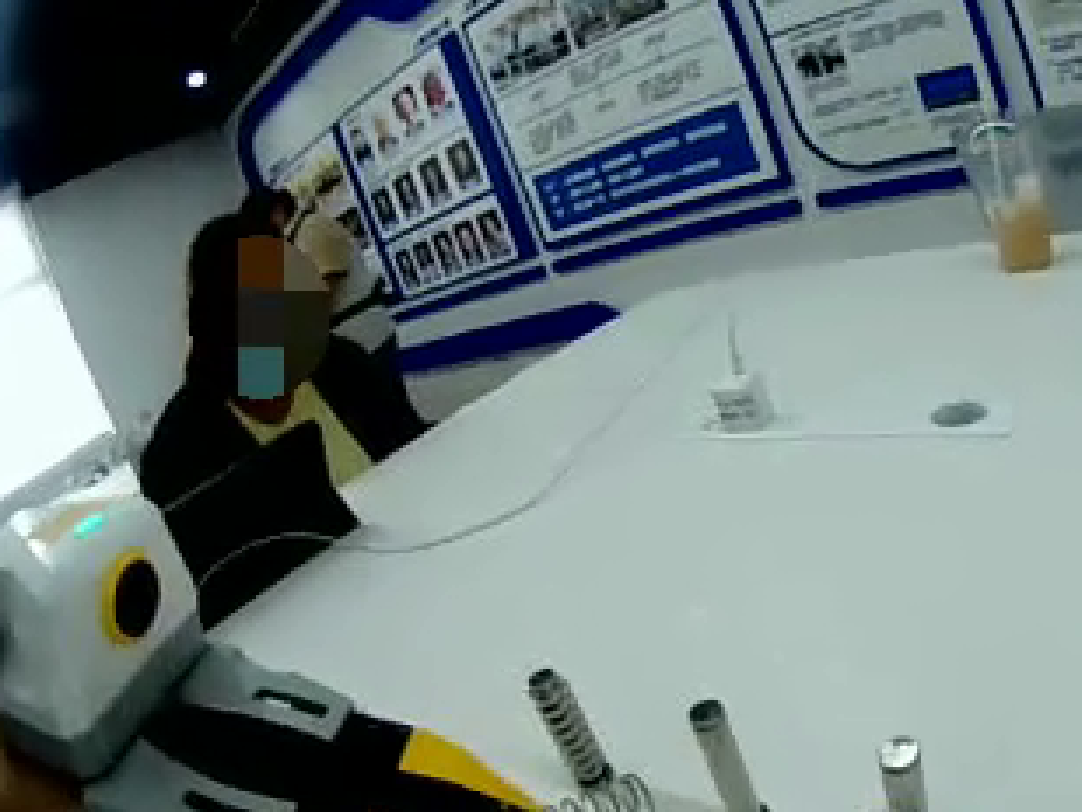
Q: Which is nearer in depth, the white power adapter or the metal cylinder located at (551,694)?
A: metal cylinder
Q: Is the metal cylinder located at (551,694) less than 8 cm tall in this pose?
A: yes
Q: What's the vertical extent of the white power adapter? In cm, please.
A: 4.3
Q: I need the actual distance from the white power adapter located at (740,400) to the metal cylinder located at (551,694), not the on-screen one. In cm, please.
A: 34.3
